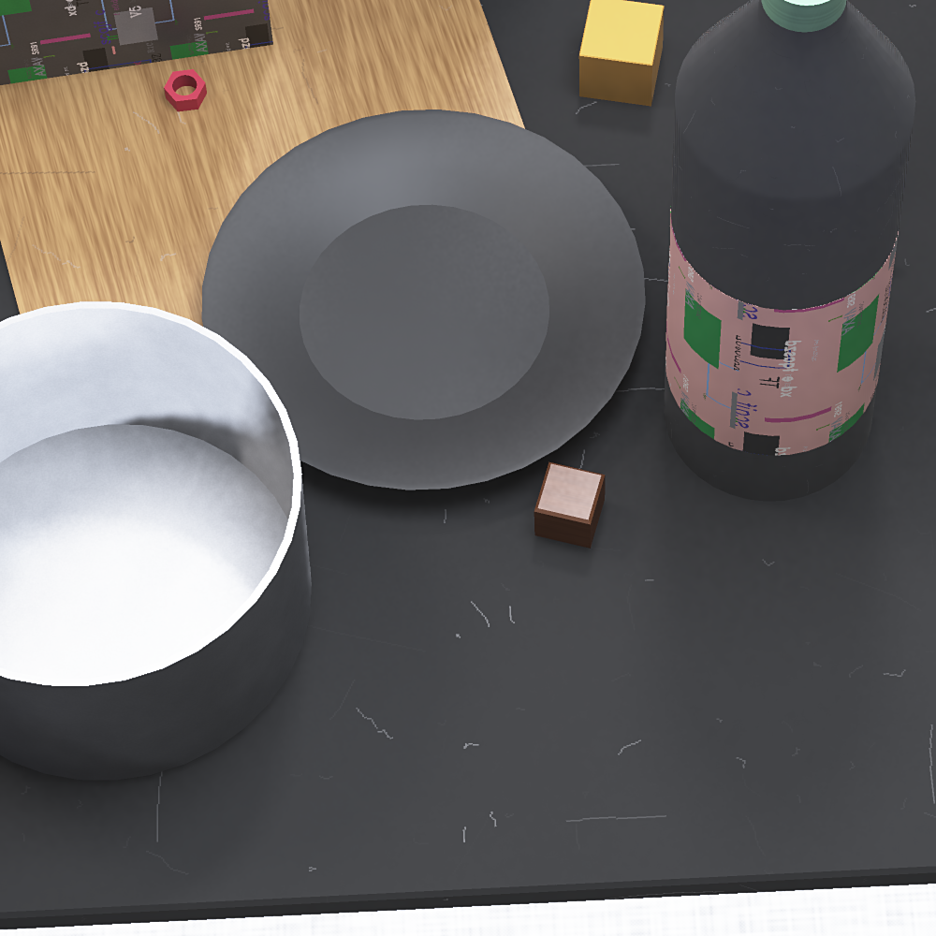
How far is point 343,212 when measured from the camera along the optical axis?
158.1cm

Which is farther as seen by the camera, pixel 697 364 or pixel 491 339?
pixel 491 339

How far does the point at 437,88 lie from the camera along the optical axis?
5.311ft

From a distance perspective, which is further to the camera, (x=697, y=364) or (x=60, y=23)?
(x=60, y=23)

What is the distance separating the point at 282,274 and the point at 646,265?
6.19 inches

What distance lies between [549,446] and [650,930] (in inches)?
14.96

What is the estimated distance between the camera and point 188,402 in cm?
150.9

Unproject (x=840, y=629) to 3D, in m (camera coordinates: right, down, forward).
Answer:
(0.152, 0.066, 1.489)

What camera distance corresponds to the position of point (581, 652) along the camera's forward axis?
148.7cm

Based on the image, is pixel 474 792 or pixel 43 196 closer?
pixel 474 792

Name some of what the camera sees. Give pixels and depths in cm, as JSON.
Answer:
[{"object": "plate", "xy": [429, 296], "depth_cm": 156.3}, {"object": "cube", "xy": [569, 504], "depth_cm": 149.3}]

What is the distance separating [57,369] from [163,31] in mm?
194

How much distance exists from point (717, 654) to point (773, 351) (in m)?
0.144

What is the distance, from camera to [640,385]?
1546 millimetres

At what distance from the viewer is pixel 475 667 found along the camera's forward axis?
4.874 ft

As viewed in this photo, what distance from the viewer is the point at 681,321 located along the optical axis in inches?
56.54

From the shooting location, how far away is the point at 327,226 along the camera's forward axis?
1578 mm

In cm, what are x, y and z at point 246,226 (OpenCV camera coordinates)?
(-9.5, -10.4, 156.9)
